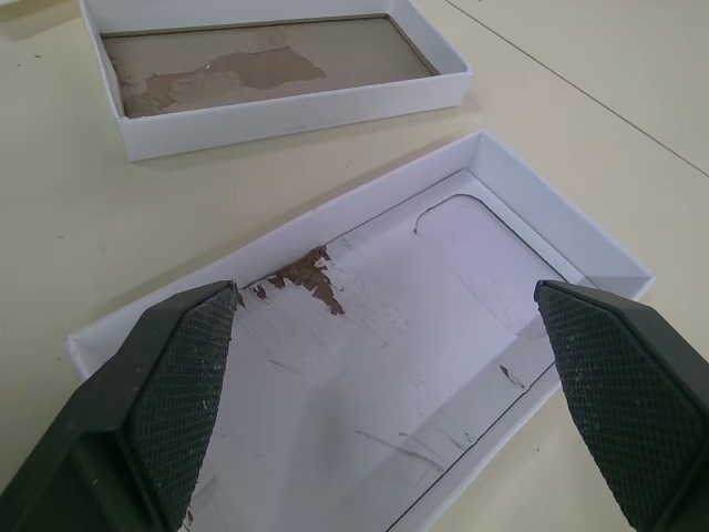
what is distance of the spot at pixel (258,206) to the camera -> From the viewpoint of this photo, the spot at pixel (258,206) is 19.1 cm away.
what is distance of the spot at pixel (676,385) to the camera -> From the viewpoint of this photo, the spot at pixel (676,385) is 6.1 cm away.
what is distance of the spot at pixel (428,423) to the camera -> From the viewpoint of this photo, the spot at pixel (428,423) is 15.2 cm away.
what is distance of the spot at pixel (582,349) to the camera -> From the viewpoint of this photo, the spot at pixel (582,349) is 8.3 cm away.
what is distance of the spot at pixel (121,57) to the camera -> From the viewpoint of this photo, the spot at pixel (121,57) is 22.2 cm away.
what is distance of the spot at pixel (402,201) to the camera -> From the viewpoint of this photo, the spot at pixel (402,201) is 20.7 cm away.
